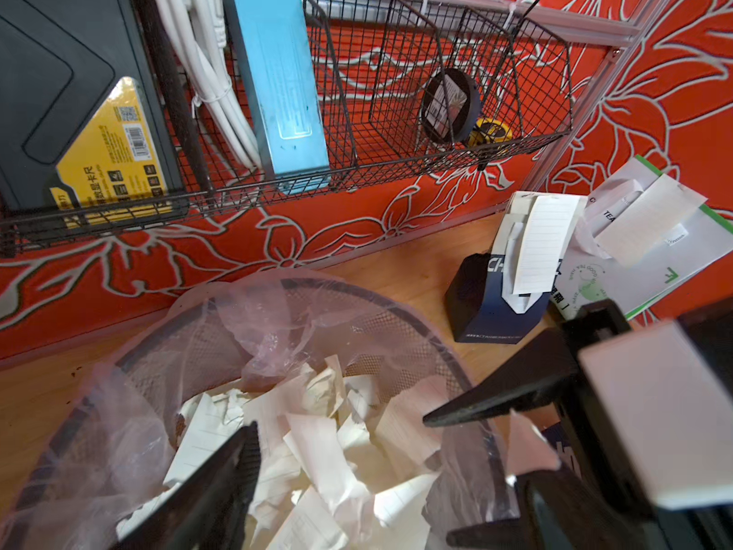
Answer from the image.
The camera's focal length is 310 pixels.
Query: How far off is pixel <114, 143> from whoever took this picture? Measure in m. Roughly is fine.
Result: Pixel <114, 143> sits about 0.20 metres away.
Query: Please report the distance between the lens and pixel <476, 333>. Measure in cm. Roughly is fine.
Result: 52 centimetres from the camera.
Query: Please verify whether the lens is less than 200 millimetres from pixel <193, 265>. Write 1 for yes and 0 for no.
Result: 0
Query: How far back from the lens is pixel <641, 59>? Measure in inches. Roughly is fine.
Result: I'd say 23 inches.
